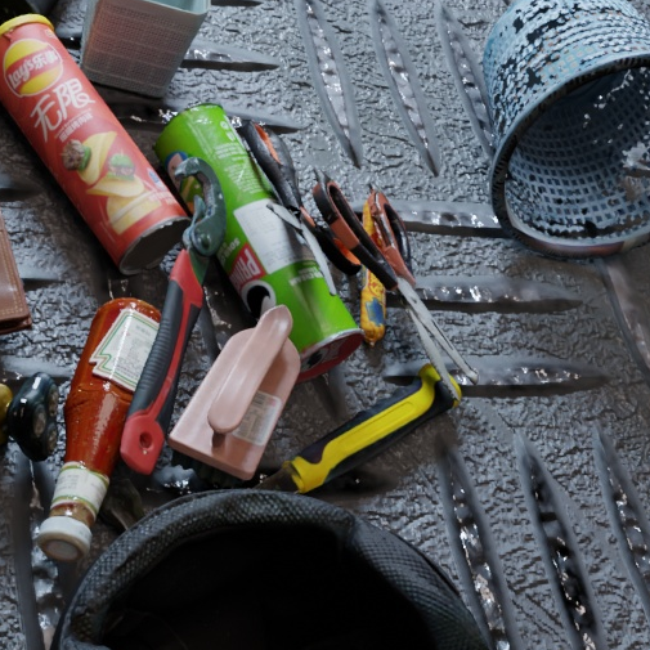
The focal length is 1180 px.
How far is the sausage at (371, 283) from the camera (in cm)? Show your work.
Edges: (372, 196), (369, 345)
True span across the line of sight ~ 12.9 cm
Apparent span = sqrt((372 - 369)**2 + (345 - 196)**2) = 149 px
Distance = focal length * true span / apparent span = 1180 * 12.9 / 149 = 102.2 cm
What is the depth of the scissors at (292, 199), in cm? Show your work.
Edges: (242, 120), (351, 279)
True span across the line of sight ~ 15.1 cm
Apparent span = sqrt((351 - 242)**2 + (279 - 120)**2) = 193 px
Distance = focal length * true span / apparent span = 1180 * 15.1 / 193 = 92.3 cm
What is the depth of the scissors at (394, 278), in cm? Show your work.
Edges: (318, 210), (477, 373)
True span across the line of sight ~ 18.7 cm
Apparent span = sqrt((477 - 318)**2 + (373 - 210)**2) = 228 px
Distance = focal length * true span / apparent span = 1180 * 18.7 / 228 = 96.8 cm
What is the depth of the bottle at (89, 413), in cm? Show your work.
Edges: (132, 297), (51, 559)
True span across the line of sight ~ 18.9 cm
Apparent span = sqrt((132 - 51)**2 + (559 - 297)**2) = 274 px
Distance = focal length * true span / apparent span = 1180 * 18.9 / 274 = 81.4 cm
